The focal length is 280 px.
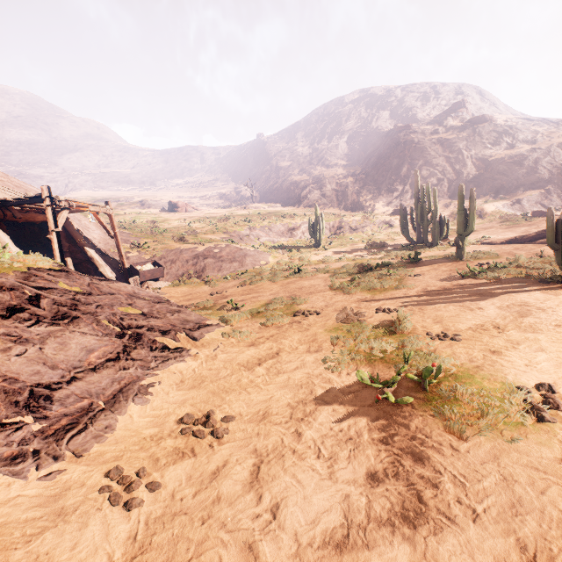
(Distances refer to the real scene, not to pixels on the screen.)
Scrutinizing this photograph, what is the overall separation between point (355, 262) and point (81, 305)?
14.2 meters

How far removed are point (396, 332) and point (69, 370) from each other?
6265 mm

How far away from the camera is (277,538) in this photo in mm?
2484

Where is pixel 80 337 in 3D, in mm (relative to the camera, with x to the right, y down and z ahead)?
(-3601, 1016, 5043)

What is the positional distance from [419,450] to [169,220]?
153 feet

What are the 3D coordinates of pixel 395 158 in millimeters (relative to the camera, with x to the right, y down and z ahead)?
(23309, -24917, 57156)

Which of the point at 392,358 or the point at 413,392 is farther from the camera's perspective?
the point at 392,358

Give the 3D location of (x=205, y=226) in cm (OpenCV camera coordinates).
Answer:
(-949, -694, 3553)

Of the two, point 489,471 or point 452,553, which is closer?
point 452,553

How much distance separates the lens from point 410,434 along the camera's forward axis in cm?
346

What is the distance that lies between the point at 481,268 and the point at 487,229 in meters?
18.3

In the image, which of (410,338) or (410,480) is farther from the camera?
(410,338)

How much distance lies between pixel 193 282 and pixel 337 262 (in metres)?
8.97

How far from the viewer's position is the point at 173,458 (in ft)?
11.4

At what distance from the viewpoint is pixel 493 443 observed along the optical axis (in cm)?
316

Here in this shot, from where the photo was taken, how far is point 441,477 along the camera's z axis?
2.84 m

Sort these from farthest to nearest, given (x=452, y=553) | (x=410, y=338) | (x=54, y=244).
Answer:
1. (x=54, y=244)
2. (x=410, y=338)
3. (x=452, y=553)

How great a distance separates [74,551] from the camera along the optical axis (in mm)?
2424

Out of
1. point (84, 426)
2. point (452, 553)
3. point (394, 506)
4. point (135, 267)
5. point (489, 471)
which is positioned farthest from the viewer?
point (135, 267)

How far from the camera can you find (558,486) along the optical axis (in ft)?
8.62

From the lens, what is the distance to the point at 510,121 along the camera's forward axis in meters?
59.3

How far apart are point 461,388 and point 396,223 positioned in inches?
1344

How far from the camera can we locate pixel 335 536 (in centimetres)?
244
